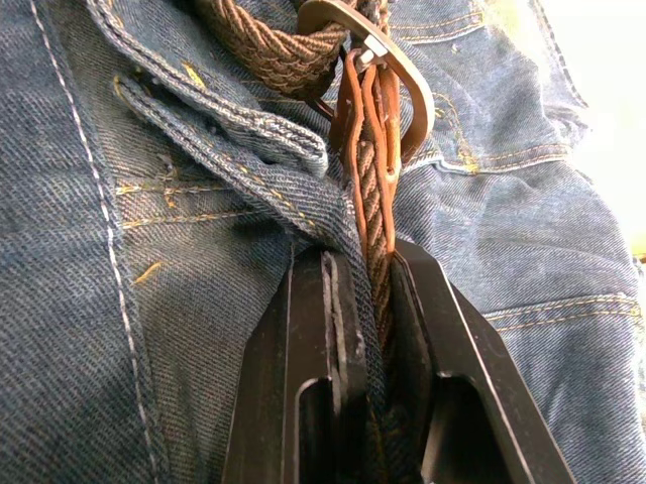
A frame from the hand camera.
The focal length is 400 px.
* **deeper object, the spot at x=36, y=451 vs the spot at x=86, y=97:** spot at x=86, y=97
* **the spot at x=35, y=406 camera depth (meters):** 0.07
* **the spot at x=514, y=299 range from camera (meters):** 0.14
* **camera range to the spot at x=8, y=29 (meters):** 0.08
